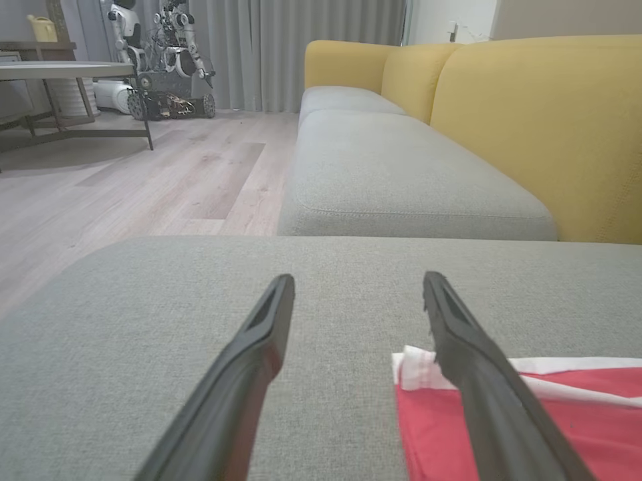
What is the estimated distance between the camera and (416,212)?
590mm

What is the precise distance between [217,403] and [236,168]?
1873 millimetres

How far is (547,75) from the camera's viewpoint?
0.733 metres

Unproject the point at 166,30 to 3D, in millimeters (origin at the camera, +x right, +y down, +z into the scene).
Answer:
(-1284, -1761, 2891)

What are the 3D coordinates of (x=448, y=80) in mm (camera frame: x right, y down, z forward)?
(522, -660, 1314)

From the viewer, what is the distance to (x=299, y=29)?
3.242 meters

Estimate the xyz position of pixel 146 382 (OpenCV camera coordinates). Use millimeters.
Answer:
(-118, 97, 227)

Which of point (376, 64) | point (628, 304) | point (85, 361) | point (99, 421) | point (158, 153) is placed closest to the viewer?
point (99, 421)

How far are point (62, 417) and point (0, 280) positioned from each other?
39.94 inches

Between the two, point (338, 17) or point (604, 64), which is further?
point (338, 17)

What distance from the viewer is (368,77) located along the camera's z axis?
2.618 m

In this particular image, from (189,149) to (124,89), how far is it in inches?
52.10

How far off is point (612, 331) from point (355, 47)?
2836 mm

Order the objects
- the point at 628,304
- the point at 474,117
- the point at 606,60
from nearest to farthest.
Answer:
1. the point at 628,304
2. the point at 606,60
3. the point at 474,117

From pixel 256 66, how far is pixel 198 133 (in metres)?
1.289

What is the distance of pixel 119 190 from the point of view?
1510 mm

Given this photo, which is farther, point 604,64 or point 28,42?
point 28,42

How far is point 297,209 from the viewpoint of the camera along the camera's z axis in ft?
2.027

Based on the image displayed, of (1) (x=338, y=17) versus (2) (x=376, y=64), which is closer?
(2) (x=376, y=64)

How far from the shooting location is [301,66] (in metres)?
3.395

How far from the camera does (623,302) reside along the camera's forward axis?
28.7cm

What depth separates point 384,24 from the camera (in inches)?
127.06

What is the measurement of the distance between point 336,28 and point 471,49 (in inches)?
97.29
